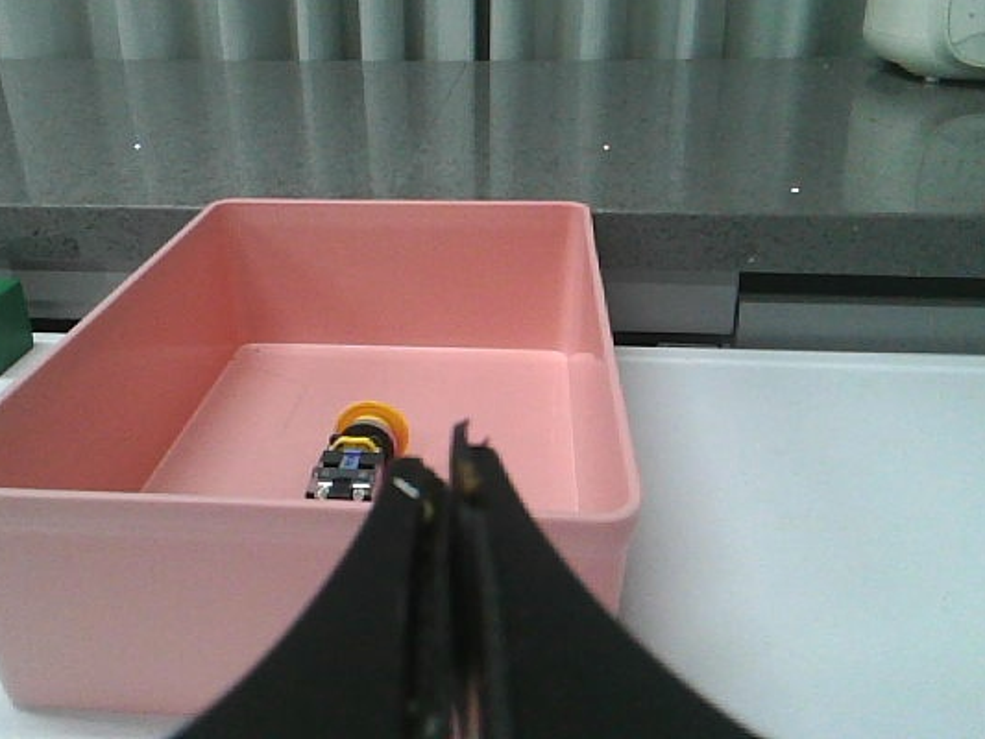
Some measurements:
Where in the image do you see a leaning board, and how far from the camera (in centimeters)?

Leaning board not found

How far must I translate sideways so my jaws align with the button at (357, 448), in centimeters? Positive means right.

-3.8

